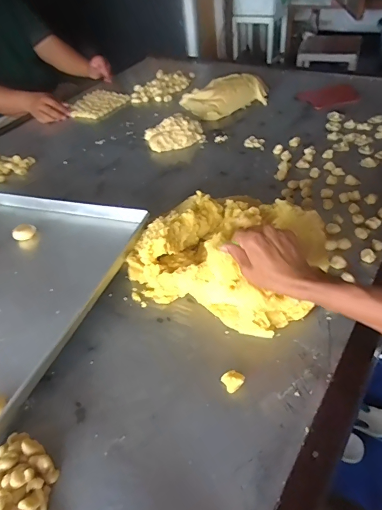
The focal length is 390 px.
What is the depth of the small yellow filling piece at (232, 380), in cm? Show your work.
Edges: (243, 375), (226, 391)
Real span: about 3.1 cm
Span in the image = sqrt((243 - 226)^2 + (391 - 375)^2) = 23 px
Depth = focal length * real span / span in the image = 390 * 3.1 / 23 = 52.6 cm
